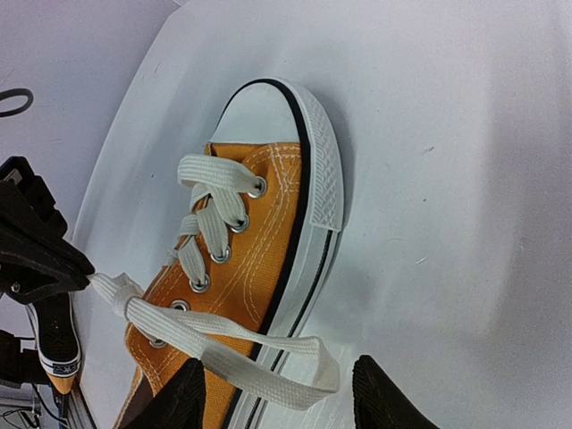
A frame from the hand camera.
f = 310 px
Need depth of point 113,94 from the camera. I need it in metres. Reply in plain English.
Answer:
The z-distance from the camera to point 113,94 is 0.561m.
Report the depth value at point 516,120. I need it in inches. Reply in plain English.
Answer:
The distance from the camera to point 516,120 is 4.0in.
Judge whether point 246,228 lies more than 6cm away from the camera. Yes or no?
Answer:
yes
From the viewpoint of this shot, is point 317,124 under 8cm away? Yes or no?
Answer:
no
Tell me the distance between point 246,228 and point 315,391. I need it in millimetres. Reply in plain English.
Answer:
As the crow flies, point 246,228 to point 315,391 is 74mm.
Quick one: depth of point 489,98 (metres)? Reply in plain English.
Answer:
Looking through the camera, point 489,98 is about 0.113m away.
